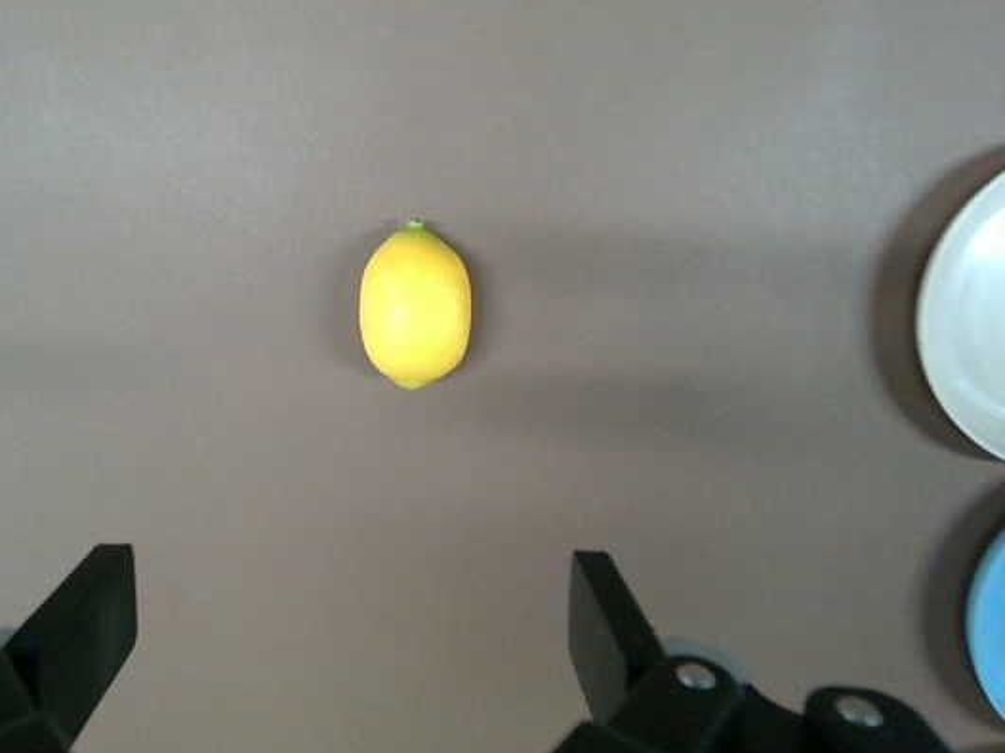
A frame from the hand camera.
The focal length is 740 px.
true width of the lemon @ (414, 305):
6.1 cm.
depth reading for the beige plate @ (962, 321):
43.2 cm.
length (the lemon @ (414, 305)):
9.5 cm.
